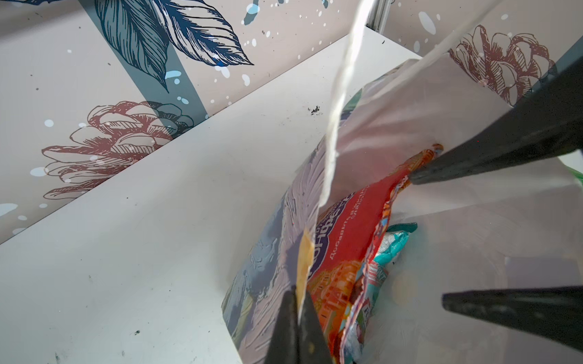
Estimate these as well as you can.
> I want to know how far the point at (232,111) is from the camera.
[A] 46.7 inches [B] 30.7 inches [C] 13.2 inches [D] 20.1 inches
[D]
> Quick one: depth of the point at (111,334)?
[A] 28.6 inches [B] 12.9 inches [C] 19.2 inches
[B]
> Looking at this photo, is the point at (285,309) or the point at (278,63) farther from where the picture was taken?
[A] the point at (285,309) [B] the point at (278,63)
[B]
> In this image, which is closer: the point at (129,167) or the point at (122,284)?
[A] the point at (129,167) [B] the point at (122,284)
[B]
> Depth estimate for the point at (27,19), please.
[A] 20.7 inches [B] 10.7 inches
[B]
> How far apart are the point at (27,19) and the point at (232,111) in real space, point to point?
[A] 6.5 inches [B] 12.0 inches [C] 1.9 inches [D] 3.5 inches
[B]
